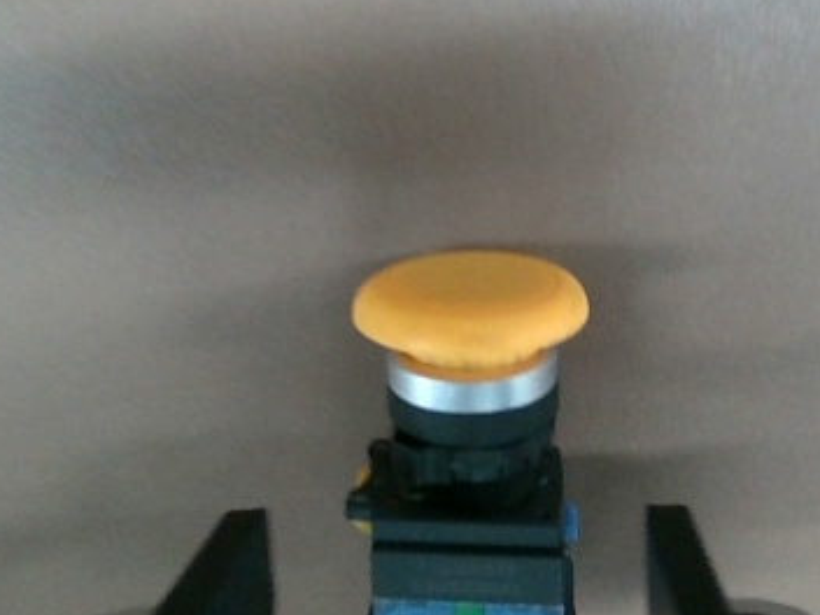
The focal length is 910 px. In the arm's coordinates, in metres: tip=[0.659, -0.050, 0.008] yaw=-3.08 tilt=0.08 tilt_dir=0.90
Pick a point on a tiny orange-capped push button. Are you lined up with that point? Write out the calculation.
Tiny orange-capped push button: at (467, 481)
Going straight down, the gripper lands at: (456, 543)
Gap right in the picture ≈ 0.004 m
Gap up in the picture ≈ 0.020 m
Picture right, in the arm's axes = (cos(yaw), sin(yaw)) = (cos(-3.08), sin(-3.08)) = (-0.998, -0.062)
Picture up, in the arm's axes = (-sin(yaw), cos(yaw)) = (0.062, -0.998)
Move = gap right · picture right + gap up · picture up = 0.004 · (-0.998, -0.062) + 0.020 · (0.062, -0.998) = (-0.003, -0.020) m
Target = tip + move = (0.659, -0.050) + (-0.003, -0.020) = (0.656, -0.070) m
Distance to move = √((-0.003)² + (-0.020)²) = 0.02022 m
Lined up (within 0.02 m)? 0.02022 ≥ 0.02, so no
